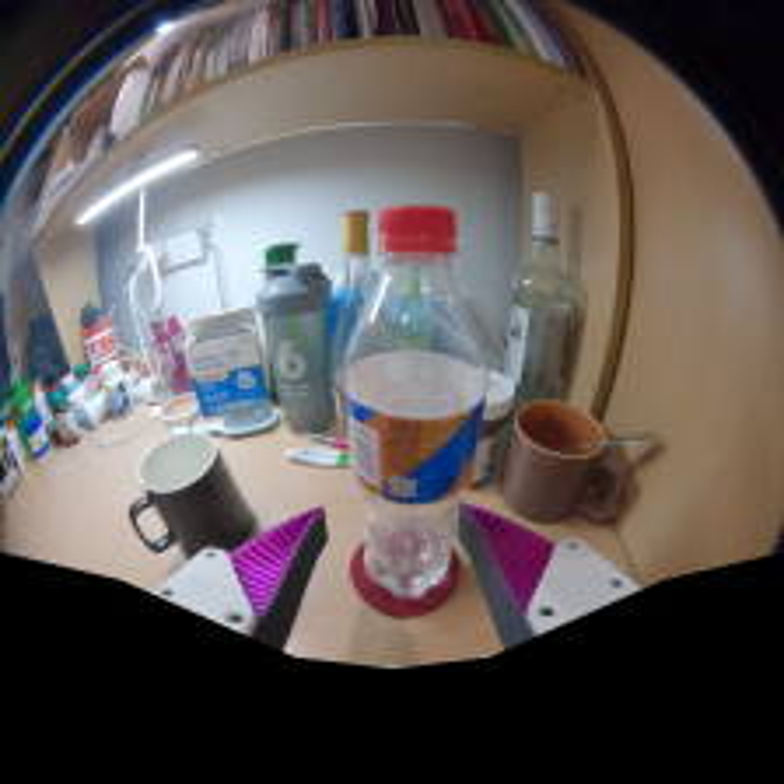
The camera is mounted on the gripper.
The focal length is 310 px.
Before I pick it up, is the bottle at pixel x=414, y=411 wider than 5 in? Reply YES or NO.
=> NO.
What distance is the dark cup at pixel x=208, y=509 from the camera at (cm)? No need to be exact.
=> Around 21 cm.
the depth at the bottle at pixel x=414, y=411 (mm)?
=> Depth: 112 mm.
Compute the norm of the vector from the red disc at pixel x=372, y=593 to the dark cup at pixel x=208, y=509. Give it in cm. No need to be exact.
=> About 15 cm apart.
